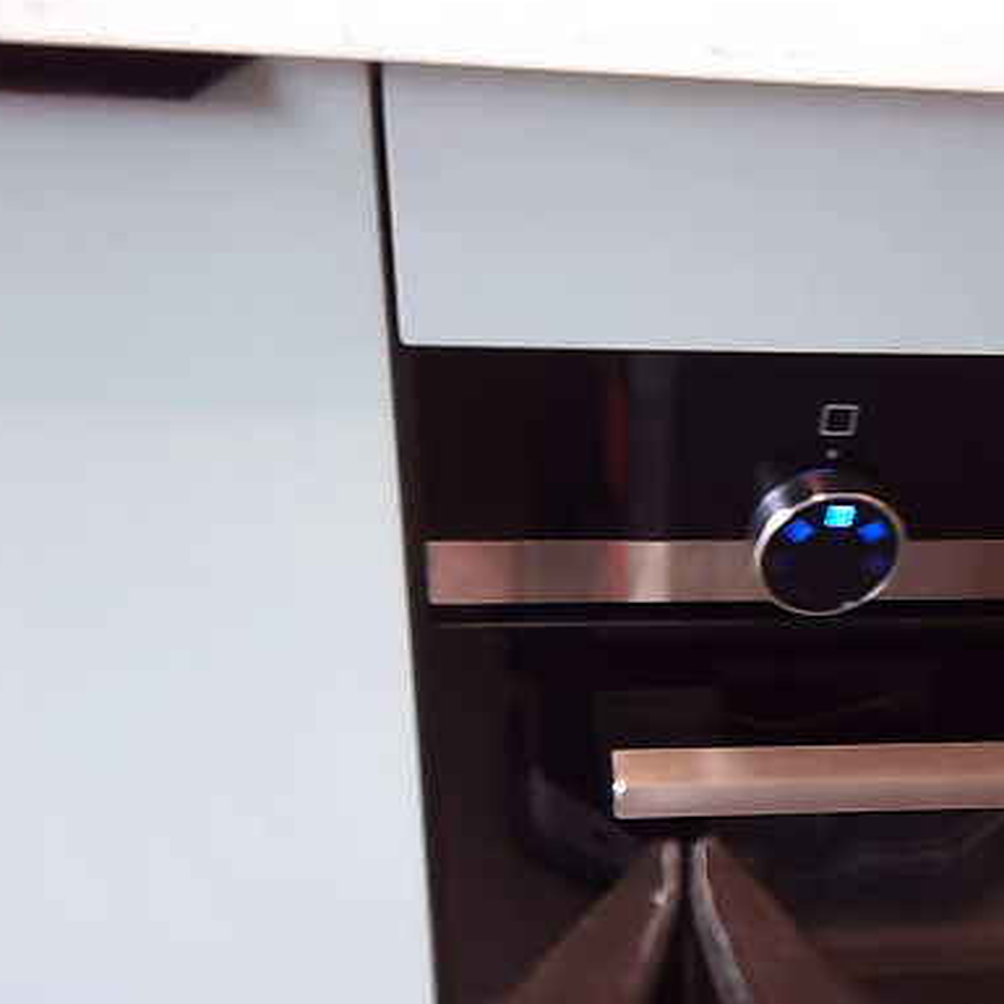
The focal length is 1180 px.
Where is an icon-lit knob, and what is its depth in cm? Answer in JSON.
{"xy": [830, 551], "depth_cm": 35.5}
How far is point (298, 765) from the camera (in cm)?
38.3
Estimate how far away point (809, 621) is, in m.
0.385
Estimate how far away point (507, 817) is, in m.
0.418
